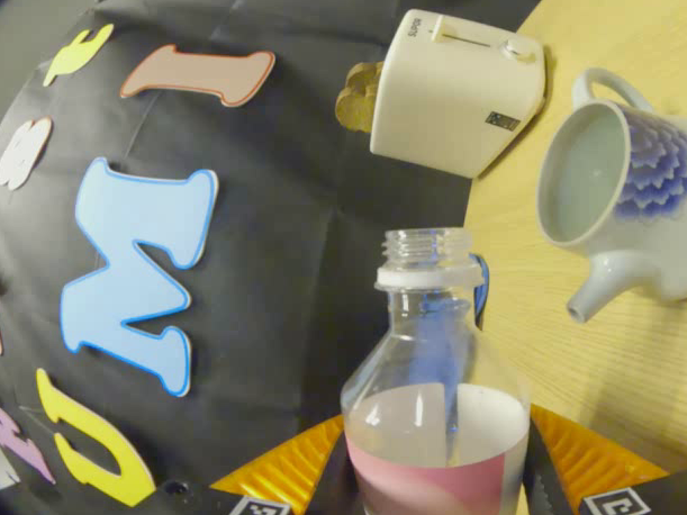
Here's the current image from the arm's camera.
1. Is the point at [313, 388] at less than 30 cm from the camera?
No
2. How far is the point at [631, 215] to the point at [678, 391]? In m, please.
0.093 m
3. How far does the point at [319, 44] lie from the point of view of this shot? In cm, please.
59.5 cm
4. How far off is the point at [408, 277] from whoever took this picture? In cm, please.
9.2 cm
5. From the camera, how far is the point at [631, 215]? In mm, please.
73 mm
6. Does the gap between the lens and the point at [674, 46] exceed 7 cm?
Yes
